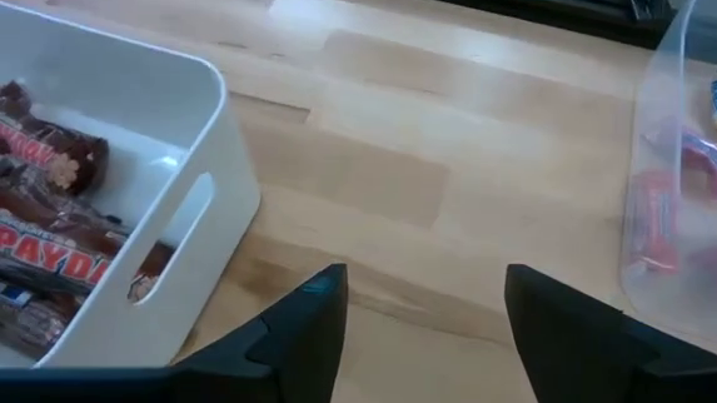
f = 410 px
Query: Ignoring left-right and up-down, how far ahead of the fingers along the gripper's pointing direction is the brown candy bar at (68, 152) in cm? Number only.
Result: 11.2
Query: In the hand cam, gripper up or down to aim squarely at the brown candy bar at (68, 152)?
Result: up
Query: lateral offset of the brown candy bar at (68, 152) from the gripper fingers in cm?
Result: left 18.2
